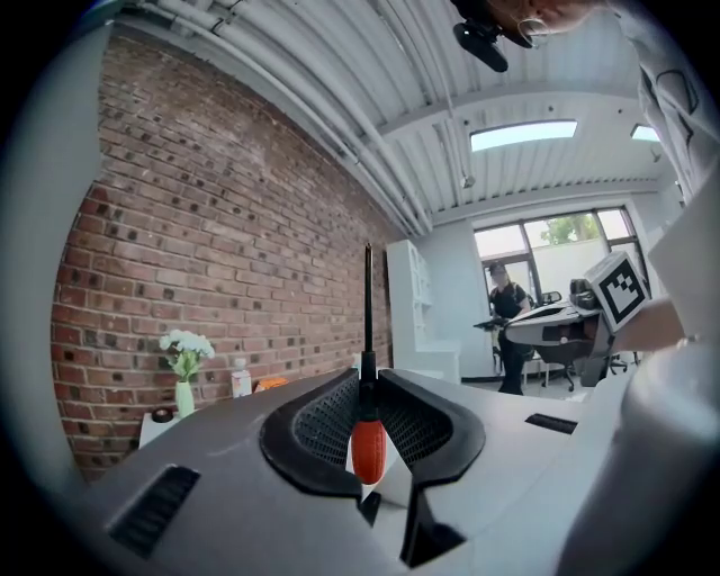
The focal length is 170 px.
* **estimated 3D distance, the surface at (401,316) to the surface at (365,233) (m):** 0.90
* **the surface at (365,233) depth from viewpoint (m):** 1.64
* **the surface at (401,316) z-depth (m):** 1.66
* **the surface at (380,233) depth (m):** 1.96
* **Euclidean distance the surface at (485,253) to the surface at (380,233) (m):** 2.01
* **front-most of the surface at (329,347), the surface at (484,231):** surface at (329,347)
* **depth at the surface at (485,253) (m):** 2.59
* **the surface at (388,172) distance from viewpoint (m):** 1.85
